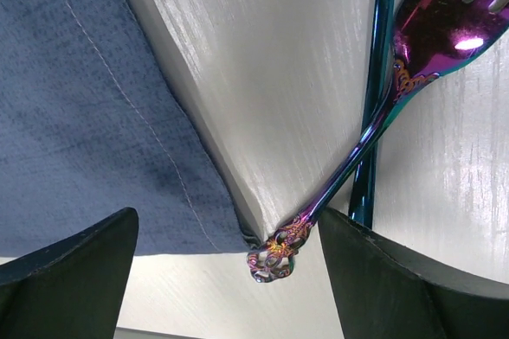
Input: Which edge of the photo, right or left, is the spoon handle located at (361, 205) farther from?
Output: Left
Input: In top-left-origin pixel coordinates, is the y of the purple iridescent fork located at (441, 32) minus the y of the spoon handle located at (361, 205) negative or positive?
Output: Negative
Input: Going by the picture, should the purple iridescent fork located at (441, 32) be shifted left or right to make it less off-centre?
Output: Left
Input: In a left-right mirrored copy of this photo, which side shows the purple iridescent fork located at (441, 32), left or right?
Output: Left
